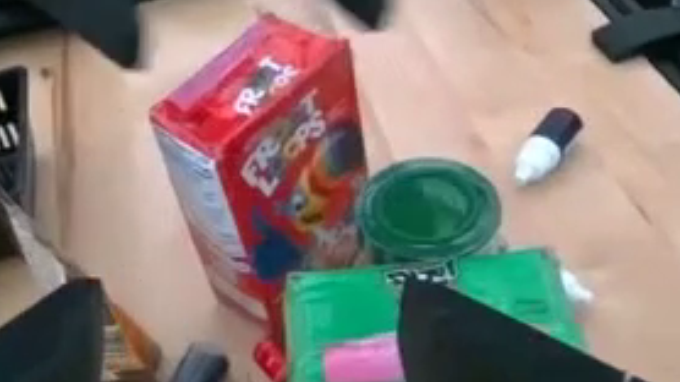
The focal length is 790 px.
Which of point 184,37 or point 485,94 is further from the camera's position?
point 184,37

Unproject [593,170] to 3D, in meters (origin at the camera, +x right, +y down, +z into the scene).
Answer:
(0.120, -0.010, 0.418)

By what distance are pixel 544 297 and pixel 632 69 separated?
0.950 ft

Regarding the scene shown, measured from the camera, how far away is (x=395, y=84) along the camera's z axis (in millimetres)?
478

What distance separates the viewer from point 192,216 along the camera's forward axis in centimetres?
32.3

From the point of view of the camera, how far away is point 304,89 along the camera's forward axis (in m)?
0.297

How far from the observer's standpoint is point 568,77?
1.541ft

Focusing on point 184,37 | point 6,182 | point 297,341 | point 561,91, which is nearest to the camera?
point 297,341

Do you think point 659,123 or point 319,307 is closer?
point 319,307

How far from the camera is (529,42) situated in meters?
0.495

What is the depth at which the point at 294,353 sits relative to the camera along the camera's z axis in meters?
0.215

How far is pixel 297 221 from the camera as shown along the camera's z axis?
0.331 metres

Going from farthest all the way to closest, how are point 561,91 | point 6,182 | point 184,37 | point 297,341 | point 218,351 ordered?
1. point 184,37
2. point 561,91
3. point 6,182
4. point 218,351
5. point 297,341

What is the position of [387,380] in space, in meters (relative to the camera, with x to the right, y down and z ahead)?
(0.011, 0.048, 0.207)

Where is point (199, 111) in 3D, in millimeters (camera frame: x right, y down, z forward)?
(-52, -29, 289)

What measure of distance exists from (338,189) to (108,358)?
0.397 feet

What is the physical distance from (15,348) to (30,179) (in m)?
0.346

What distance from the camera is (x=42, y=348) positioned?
0.260 ft

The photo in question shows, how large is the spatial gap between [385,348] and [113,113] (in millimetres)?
328

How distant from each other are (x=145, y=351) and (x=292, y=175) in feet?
0.336

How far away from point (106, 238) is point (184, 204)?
0.108 meters

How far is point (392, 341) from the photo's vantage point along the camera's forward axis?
209 mm

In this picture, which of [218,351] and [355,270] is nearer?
[355,270]
